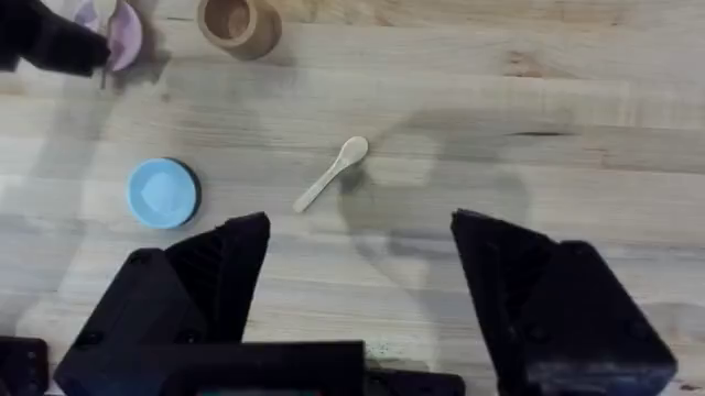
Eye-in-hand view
How far off is the wooden spoon at (332, 174) from point (259, 321), in cm? Return JSON. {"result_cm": 19.2}
Looking at this photo, what's the depth of point (272, 119), in cm? Return JSON. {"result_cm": 43.9}
If I'm looking through this camera, how far away is the light-blue plate, in cm? Return JSON. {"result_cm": 45.0}
How far does point (78, 322) lie from the point of view of this shot, in cm? Return JSON. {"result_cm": 47.8}
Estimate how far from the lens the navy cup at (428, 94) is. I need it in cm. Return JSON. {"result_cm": null}
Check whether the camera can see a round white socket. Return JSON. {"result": false}
